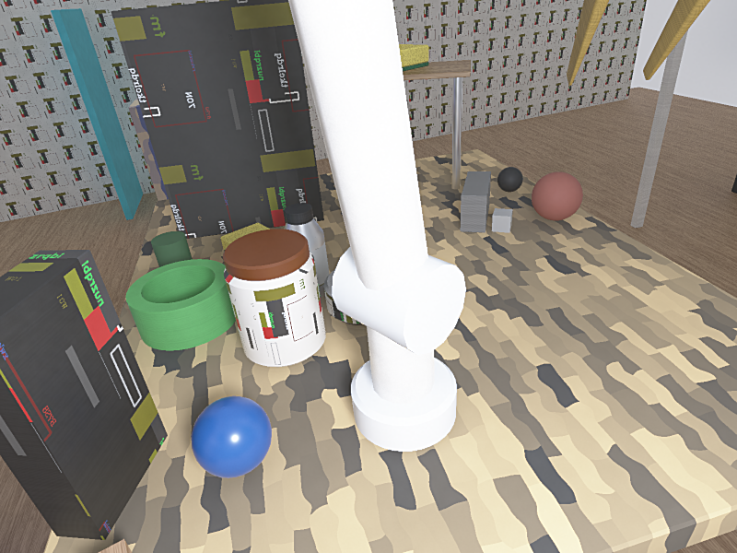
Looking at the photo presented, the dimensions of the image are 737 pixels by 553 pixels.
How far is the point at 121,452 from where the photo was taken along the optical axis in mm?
338

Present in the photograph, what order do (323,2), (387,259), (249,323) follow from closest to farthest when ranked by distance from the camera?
(323,2), (387,259), (249,323)

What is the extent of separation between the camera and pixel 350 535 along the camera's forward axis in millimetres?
312

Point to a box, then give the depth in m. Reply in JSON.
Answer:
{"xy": [71, 394], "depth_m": 0.293}

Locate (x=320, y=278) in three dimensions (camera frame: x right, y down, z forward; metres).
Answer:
(-0.055, 0.003, 0.548)

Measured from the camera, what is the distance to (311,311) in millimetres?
445

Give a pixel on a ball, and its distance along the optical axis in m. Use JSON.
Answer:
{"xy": [509, 179], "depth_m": 0.760}

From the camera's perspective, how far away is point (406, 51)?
75.0 centimetres

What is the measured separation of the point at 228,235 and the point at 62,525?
408 mm

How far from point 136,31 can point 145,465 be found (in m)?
0.504

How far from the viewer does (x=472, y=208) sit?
2.146 feet

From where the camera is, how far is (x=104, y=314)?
12.69 inches

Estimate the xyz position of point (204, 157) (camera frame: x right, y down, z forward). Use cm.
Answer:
(-22.7, -16.5, 67.2)

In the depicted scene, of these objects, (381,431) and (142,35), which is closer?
(381,431)

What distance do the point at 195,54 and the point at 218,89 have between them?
4.7 cm

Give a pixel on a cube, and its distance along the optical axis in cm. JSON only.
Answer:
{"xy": [502, 220], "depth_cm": 65.6}

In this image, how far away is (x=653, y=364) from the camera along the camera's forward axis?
42.4 centimetres

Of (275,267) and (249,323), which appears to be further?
(249,323)

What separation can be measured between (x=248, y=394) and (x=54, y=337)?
182 mm

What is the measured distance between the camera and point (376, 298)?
309 mm
